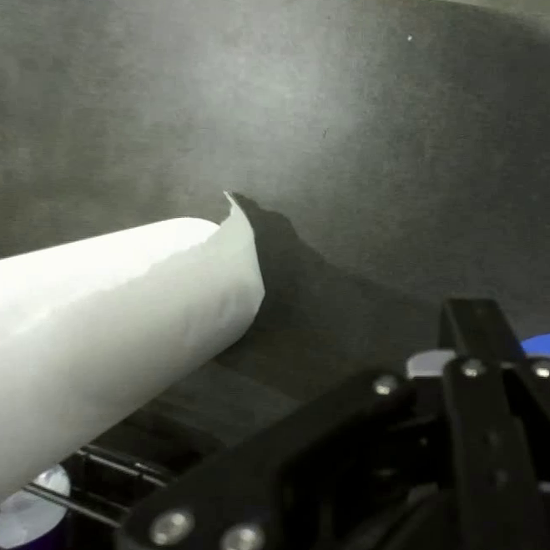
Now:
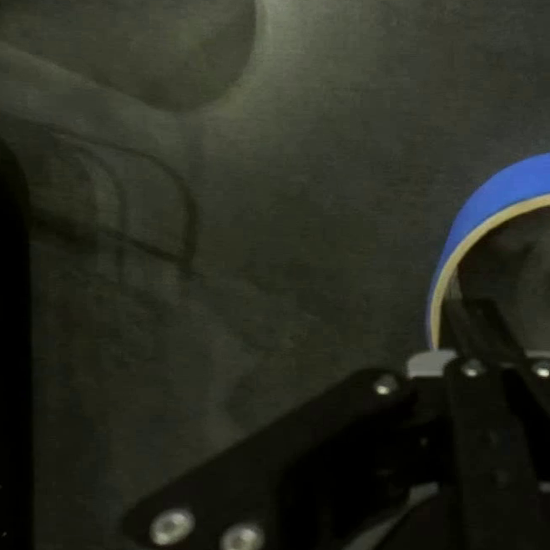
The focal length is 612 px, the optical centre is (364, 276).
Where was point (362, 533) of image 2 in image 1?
on the gripper
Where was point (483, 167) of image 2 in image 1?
out of view
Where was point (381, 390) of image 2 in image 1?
on the gripper
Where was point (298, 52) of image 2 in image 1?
hidden
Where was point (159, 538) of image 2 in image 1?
on the gripper
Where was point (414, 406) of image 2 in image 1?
on the gripper
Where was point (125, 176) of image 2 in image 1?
hidden
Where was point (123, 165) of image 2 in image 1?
hidden
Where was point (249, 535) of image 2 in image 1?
on the gripper
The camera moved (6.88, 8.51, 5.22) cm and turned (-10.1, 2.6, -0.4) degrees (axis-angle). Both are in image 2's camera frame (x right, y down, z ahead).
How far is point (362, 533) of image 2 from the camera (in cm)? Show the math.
Same point in image 1: it moves with the camera, so can't triangulate
Estimated depth ≈ 11.3 cm
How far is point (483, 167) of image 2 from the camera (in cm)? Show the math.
Same point in image 1: out of view, so can't triangulate
Estimated depth ≈ 21.3 cm
